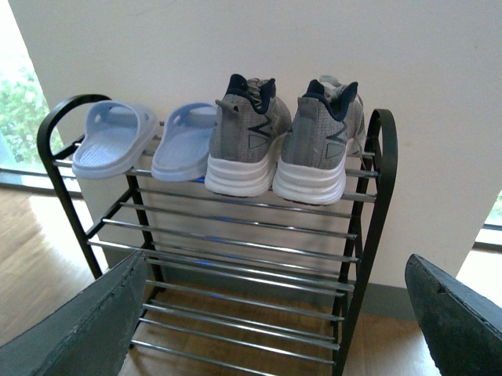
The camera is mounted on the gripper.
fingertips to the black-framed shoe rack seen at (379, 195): 11in
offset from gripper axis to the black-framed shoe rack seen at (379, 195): right: 5in / down: 4in
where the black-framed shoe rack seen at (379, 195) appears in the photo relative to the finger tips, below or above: above
